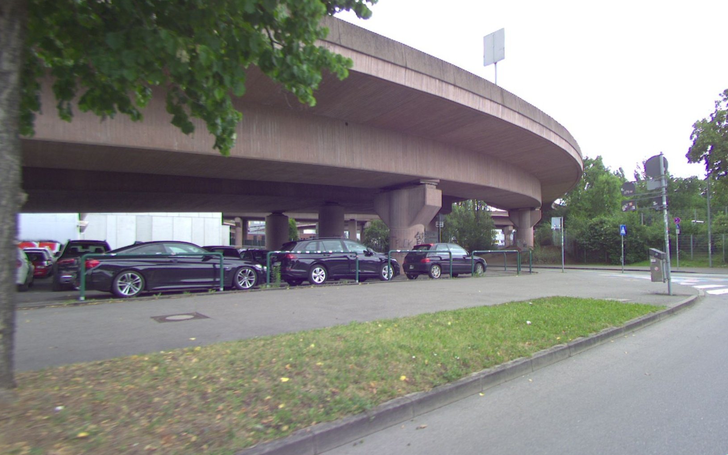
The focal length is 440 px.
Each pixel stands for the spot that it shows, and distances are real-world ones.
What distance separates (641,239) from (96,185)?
4177cm

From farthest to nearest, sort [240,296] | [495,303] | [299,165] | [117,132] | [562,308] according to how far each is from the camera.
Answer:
1. [299,165]
2. [117,132]
3. [240,296]
4. [495,303]
5. [562,308]

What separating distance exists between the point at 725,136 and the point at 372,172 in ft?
86.4

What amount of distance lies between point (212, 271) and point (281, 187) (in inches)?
736

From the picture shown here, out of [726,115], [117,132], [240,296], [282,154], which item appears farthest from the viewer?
[726,115]

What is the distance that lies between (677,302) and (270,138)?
13763 millimetres

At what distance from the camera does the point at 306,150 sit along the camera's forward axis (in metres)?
18.0

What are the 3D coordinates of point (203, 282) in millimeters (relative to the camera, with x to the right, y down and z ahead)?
(-4125, 1371, 11621)

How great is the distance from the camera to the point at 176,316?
7.70 metres

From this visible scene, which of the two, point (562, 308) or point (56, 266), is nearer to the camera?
point (562, 308)

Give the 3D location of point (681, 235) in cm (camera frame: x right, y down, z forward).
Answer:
(2764, 65, 3737)

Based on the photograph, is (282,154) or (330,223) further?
(330,223)

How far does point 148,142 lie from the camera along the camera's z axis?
47.3ft

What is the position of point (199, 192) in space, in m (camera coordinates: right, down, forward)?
(-9.52, -1.98, 26.31)

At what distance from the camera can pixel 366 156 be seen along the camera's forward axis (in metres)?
20.1

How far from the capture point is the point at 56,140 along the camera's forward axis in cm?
1310

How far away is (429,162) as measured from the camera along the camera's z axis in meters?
23.4

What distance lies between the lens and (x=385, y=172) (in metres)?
21.6

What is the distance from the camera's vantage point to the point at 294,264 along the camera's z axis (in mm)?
13205

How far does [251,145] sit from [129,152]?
3.93m

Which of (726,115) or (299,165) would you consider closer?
(299,165)

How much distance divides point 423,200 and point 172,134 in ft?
42.0

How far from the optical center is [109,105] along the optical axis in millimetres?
4800
